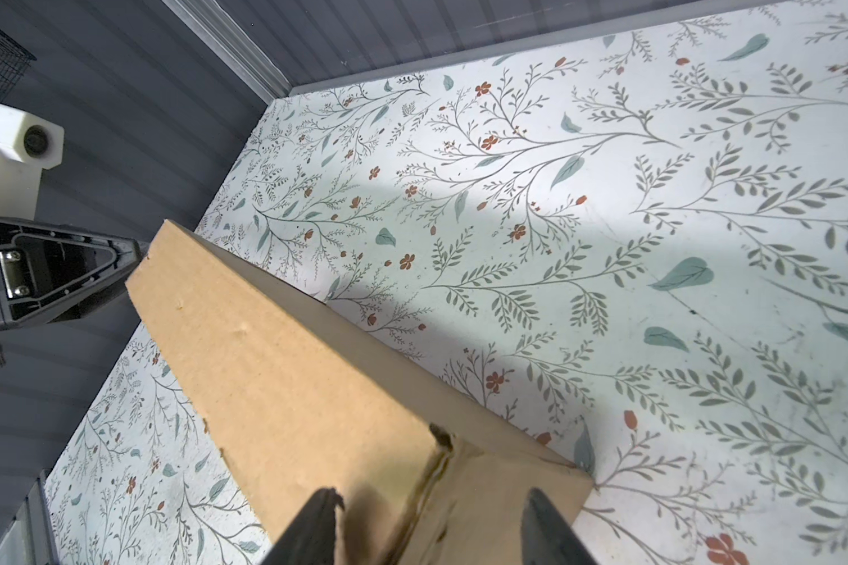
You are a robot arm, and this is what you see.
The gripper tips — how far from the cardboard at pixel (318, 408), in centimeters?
4 cm

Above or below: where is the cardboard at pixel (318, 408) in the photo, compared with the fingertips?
above

